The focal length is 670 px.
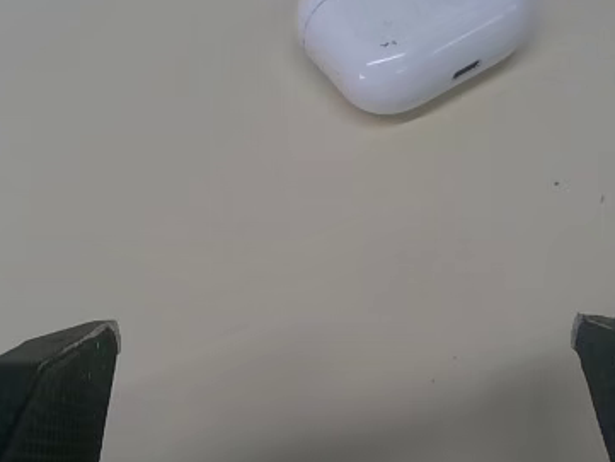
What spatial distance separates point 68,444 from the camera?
0.077 metres

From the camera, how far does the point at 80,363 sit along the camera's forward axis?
83 millimetres

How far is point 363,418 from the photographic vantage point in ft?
0.379

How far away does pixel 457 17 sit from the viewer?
14.8cm

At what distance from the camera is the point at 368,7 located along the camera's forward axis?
0.150m

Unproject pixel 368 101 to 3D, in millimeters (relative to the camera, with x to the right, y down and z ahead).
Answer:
(13, -28, 150)

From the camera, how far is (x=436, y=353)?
121mm

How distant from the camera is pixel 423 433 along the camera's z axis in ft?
0.367

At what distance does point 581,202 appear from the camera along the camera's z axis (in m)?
0.136

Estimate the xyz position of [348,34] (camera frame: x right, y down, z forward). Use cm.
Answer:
(0.9, -4.2, 15.0)

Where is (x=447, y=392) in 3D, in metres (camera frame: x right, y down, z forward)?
(0.024, 0.028, 0.116)

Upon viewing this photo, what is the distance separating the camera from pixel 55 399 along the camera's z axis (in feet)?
0.242
